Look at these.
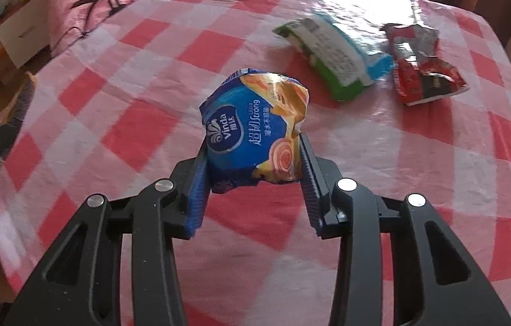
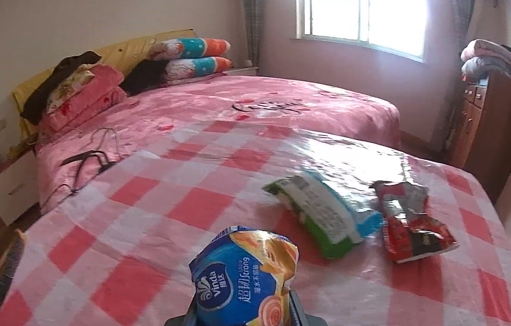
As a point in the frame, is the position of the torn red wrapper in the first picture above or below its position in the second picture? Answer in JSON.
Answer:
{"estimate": "above"}
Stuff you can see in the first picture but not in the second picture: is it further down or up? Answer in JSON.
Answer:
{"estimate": "down"}
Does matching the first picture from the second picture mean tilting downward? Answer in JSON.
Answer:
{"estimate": "yes"}
